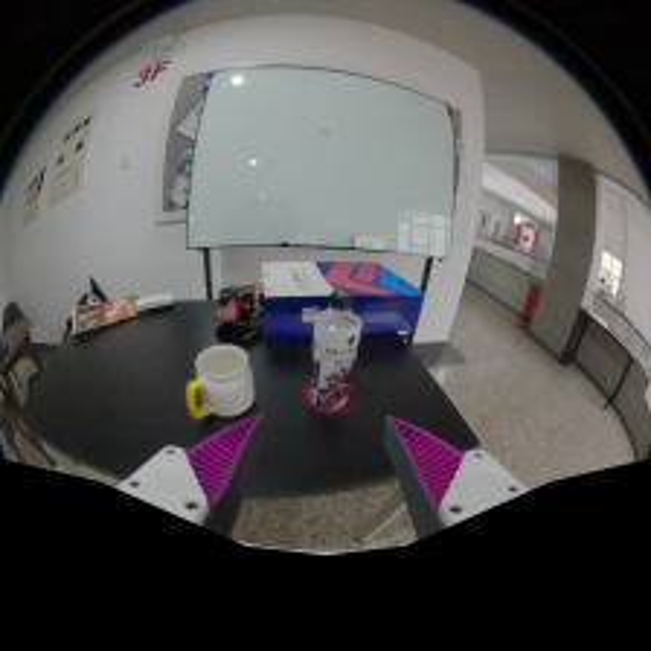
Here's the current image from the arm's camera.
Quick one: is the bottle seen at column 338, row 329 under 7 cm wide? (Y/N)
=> Y
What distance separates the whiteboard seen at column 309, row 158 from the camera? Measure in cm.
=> 86 cm
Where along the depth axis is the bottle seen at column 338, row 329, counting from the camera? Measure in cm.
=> 33 cm
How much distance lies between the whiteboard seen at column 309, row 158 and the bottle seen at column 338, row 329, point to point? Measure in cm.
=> 86 cm
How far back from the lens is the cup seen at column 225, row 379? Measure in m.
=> 0.33 m
